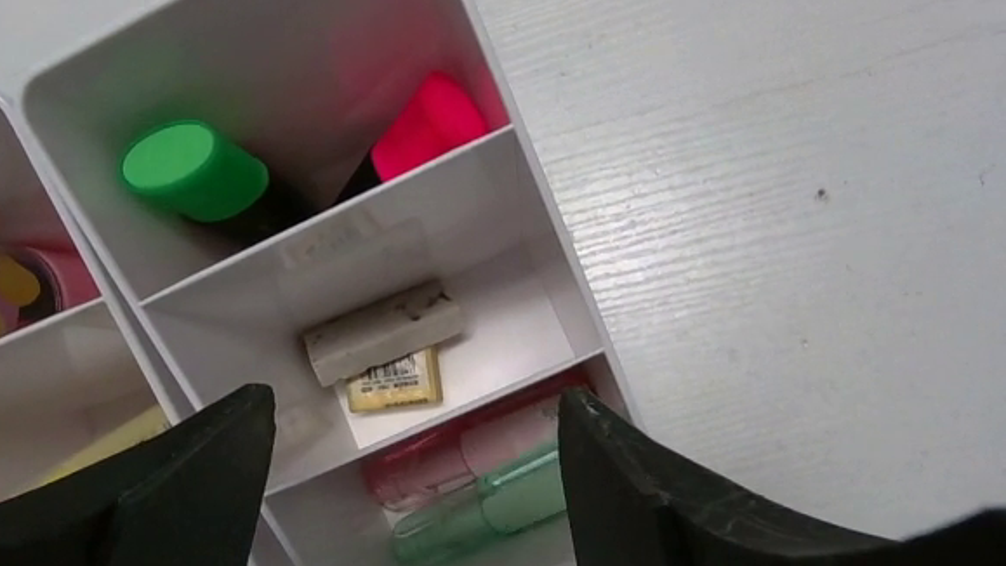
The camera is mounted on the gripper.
Operator: How wide should I open the fingers to get around the tiny white eraser? Answer in a sentence.
Robot: The physical width of the tiny white eraser comes out to 2.0 centimetres.
Operator: how long is the thing, the tiny white eraser
Answer in a sentence.
Robot: The longest side of the tiny white eraser is approximately 5.4 centimetres.
Operator: Report the depth value at the tiny white eraser. Answer in a sentence.
Robot: The distance between the lens and the tiny white eraser is 23.7 centimetres.
Operator: Which one is more distant from the lens: the green highlighter @ 522,493 or the pink highlighter @ 440,118? Answer in a sentence.
Robot: Of the green highlighter @ 522,493 and the pink highlighter @ 440,118, the camera is farther from the green highlighter.
